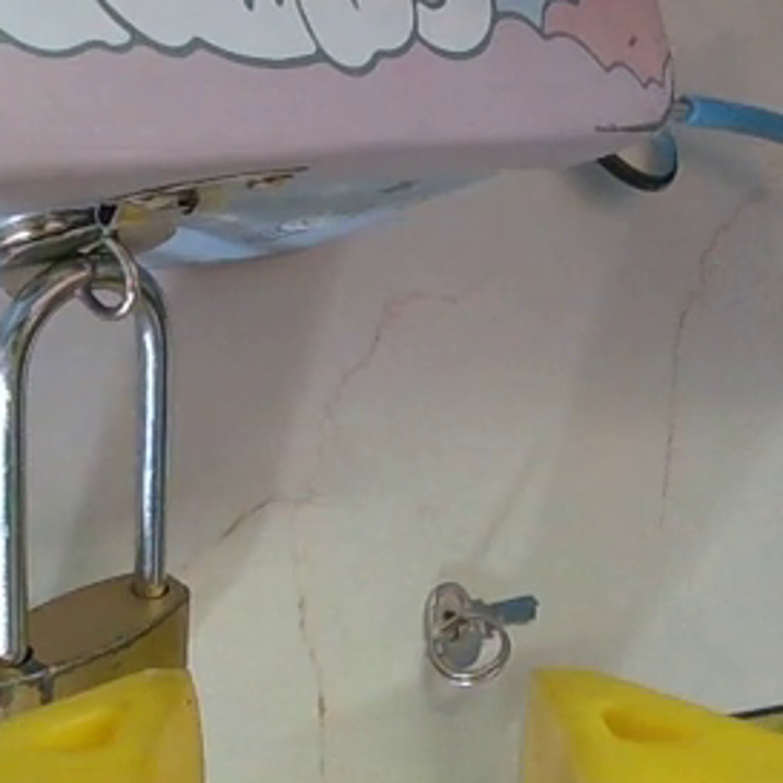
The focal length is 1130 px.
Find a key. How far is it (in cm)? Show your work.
Position in the image: (463, 632)
Endpoints: (469, 688), (483, 600)
Span in the image = √((483 - 469)² + (688 - 600)²) = 89 px
Real span ≈ 1.7 cm
Distance = focal length × real span / span in the image = 1130 × 1.7 / 89 = 21.6 cm
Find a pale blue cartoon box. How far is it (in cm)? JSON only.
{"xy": [285, 53], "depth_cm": 10.5}
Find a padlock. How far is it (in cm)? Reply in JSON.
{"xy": [78, 632], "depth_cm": 13.8}
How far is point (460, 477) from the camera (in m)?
0.226
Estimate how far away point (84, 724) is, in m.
0.080
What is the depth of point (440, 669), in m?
0.210
